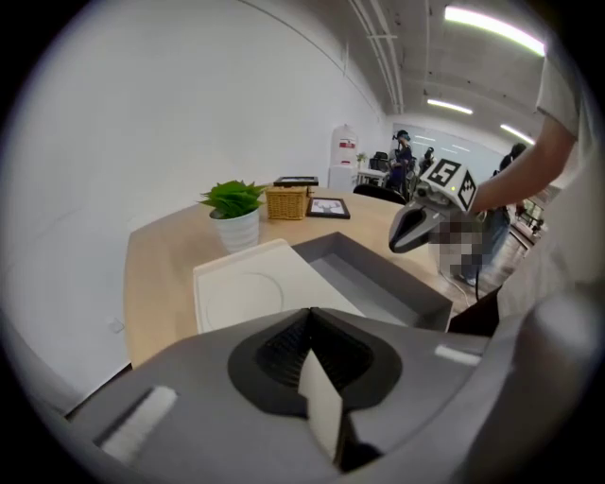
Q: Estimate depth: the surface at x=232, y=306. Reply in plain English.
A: 126 millimetres, roughly.
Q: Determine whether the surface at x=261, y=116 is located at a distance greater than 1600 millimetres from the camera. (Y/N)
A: N.
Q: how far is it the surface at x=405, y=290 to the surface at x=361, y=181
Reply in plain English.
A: I get 2718 millimetres.
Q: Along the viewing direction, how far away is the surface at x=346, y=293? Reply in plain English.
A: Estimated at 222 millimetres.
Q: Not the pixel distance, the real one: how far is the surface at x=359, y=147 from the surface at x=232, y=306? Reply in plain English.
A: That's roughly 2931 millimetres.
